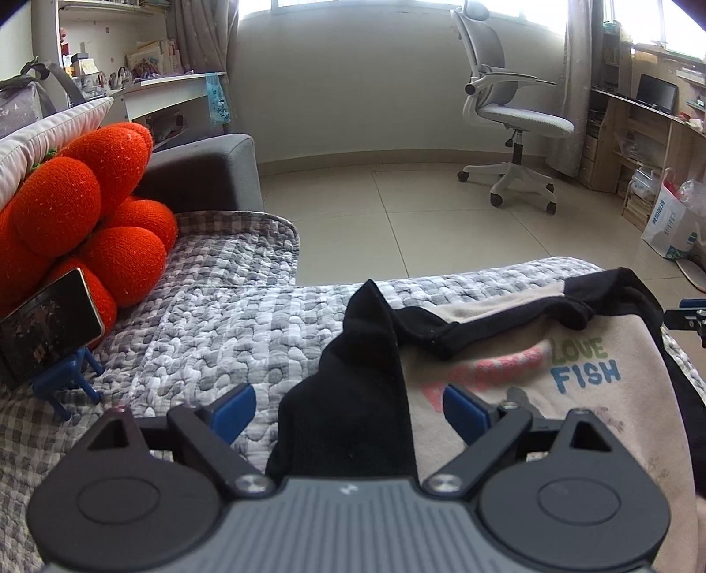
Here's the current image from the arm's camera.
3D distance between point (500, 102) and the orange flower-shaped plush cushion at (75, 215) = 181.5 centimeters
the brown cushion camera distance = Not in frame
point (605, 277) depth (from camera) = 29.0 centimeters
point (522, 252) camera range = 112.3 centimeters
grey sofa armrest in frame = Yes
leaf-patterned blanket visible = No
